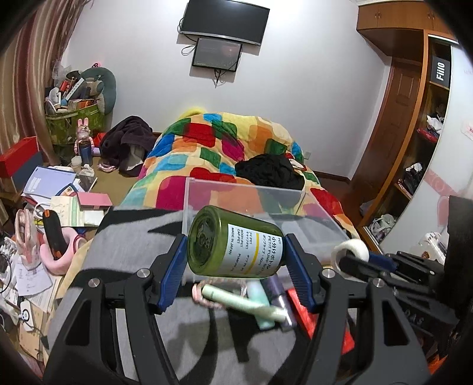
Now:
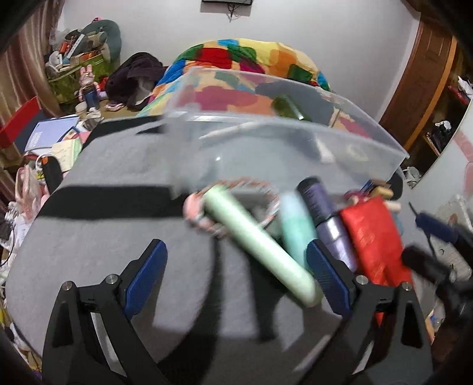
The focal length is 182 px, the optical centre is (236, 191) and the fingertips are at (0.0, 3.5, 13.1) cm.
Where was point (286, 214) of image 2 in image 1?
[251, 295]
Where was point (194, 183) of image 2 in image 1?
[195, 277]
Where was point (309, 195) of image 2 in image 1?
[266, 283]
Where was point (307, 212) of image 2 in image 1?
[264, 294]
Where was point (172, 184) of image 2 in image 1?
[182, 278]
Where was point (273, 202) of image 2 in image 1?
[243, 287]
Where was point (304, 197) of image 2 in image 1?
[263, 284]
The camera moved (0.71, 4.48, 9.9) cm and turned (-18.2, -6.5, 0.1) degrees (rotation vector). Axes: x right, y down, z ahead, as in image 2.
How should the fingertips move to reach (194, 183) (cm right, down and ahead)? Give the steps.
In image 1: (195, 277)
Lens distortion: too large to triangulate
Estimated depth ≈ 14.1 cm
Right of the camera = (x − centre x) × depth ÷ focal length = (194 − 236) × 14.1 ÷ 182 = -3.3 cm
Down from the camera = (y − centre y) × depth ÷ focal length = (183 − 191) × 14.1 ÷ 182 = -0.6 cm
Offset = (right, down, depth) − fingertips = (-3.3, -0.6, 14.1) − (0.0, 3.5, 13.1) = (-3.3, -4.1, 1.0) cm
Would closing now pinch that exact spot? no
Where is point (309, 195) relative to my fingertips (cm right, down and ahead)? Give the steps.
In image 1: (266, 283)
Lens distortion: large, but it has little effect on this depth
Corrected for the turn = (266, 283) rotated by (18.2, 6.5, -0.1) degrees = (284, 220)
Disparity in x = 284 − 309 = -25 px
Pixels from centre = 284 − 236 = 48 px
Depth = (focal length × move right − pixels from centre × move ahead) ÷ disparity = (182 × 0.71 − 48 × 9.9) ÷ (-25) = (129.22 − 475.2) ÷ (-25) = -345.98 ÷ (-25) = 13.8 cm
Right of the camera ≈ 5.8 cm
Down from the camera ≈ 0.4 cm
Offset = (right, down, depth) − fingertips = (5.8, 0.4, 13.8) − (0.0, 3.5, 13.1) = (5.8, -3.1, 0.7) cm
Would closing now pinch that exact spot? no
